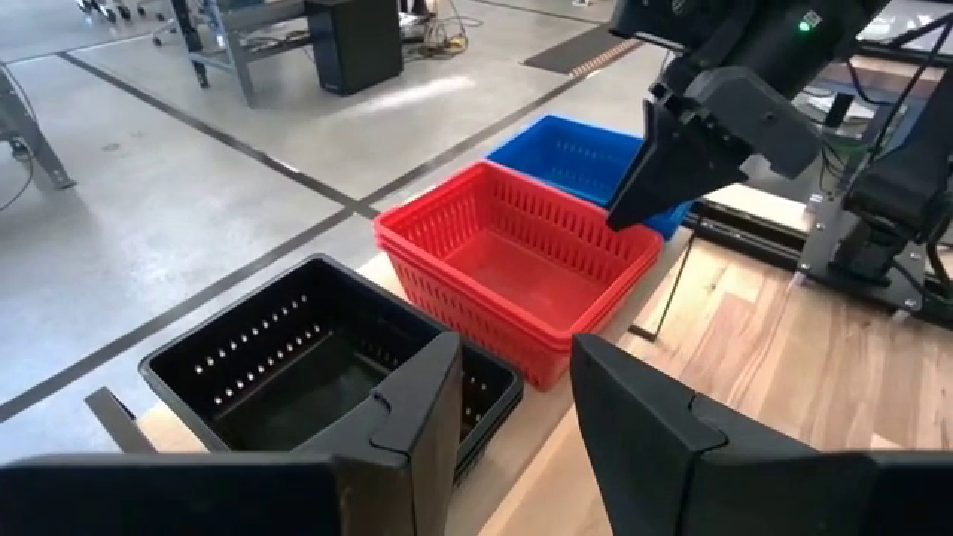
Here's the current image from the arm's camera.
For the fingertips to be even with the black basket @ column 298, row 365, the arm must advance 16.7 centimeters.
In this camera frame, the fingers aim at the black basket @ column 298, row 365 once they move down.
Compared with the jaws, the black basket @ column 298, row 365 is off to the left.
